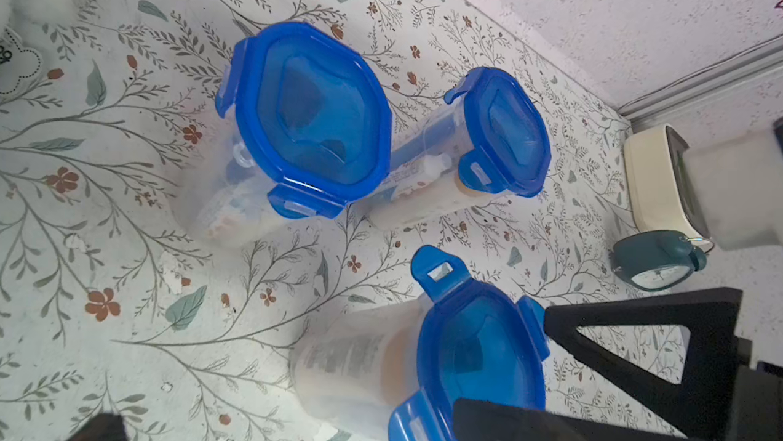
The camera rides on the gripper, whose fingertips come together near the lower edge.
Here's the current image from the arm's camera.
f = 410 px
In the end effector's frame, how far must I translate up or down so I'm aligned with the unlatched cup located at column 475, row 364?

6.5 cm down

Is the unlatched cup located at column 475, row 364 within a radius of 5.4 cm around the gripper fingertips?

No

